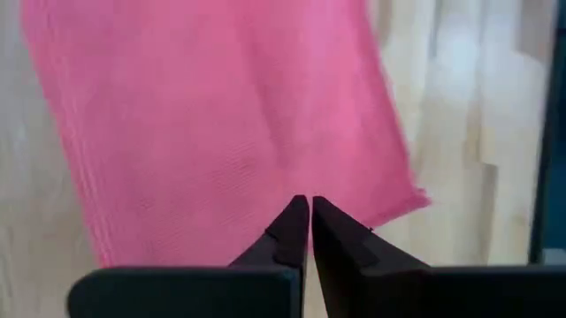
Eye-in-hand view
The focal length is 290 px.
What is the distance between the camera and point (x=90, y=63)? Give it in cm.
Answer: 10.9
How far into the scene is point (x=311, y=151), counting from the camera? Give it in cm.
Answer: 15.1
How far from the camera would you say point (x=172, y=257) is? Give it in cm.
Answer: 12.2
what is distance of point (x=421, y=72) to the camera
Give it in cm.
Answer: 18.4
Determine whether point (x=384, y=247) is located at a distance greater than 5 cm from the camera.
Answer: yes
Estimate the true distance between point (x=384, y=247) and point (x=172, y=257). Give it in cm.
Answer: 9.3
